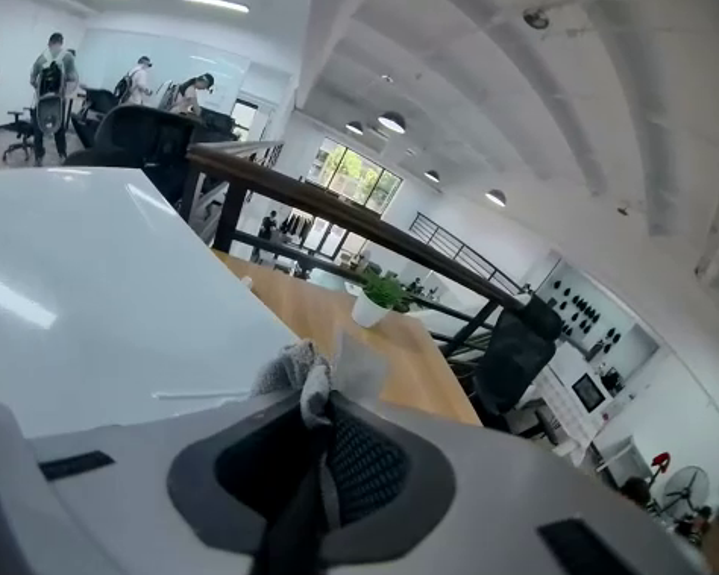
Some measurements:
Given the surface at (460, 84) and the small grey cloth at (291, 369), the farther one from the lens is the surface at (460, 84).
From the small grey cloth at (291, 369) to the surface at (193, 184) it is 0.75 m.
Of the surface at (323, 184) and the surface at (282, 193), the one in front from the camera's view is the surface at (282, 193).
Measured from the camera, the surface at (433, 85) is 3.65 m away.
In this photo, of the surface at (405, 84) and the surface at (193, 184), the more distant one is the surface at (405, 84).
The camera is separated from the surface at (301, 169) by 6.23 m.
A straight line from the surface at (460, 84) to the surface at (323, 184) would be 4.56 m long.
